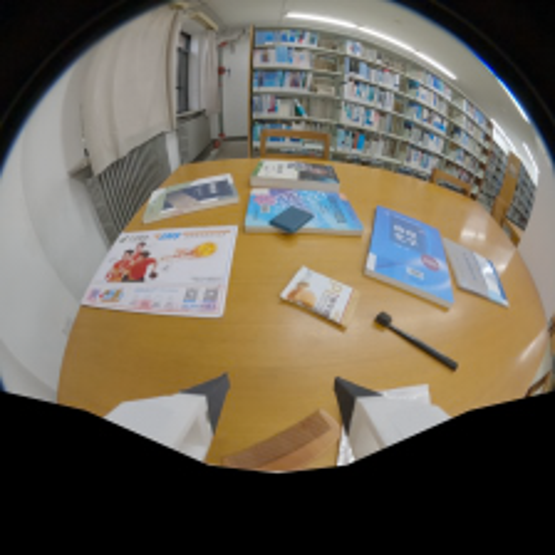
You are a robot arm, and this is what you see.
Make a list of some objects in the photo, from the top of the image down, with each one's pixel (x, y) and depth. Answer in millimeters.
wooden chair: [266, 135], 974 mm
metal radiator: [127, 184], 1285 mm
gray book: [214, 192], 534 mm
blue book: [333, 214], 468 mm
dark blue small box: [291, 219], 433 mm
blue book: [407, 253], 393 mm
black toothbrush: [385, 318], 285 mm
wooden chair: [293, 449], 176 mm

